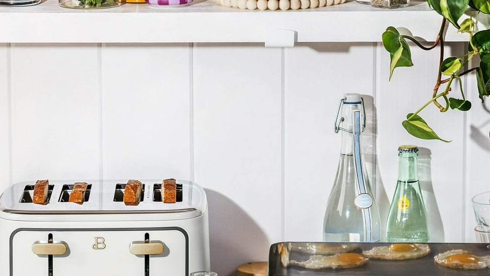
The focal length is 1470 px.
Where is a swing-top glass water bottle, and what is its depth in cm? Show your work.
Location: (351, 182)
Edges: (351, 93), (351, 242)
Size in the image = 242 - 93 = 149 px
True size: about 21.9 cm
Depth = focal length * true size / size in the image = 1470 * 21.9 / 149 = 216.1 cm
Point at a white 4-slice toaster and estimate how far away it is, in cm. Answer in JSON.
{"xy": [97, 270], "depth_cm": 193.9}
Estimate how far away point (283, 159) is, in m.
2.20
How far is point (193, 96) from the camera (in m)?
2.18
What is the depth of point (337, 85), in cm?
217.8
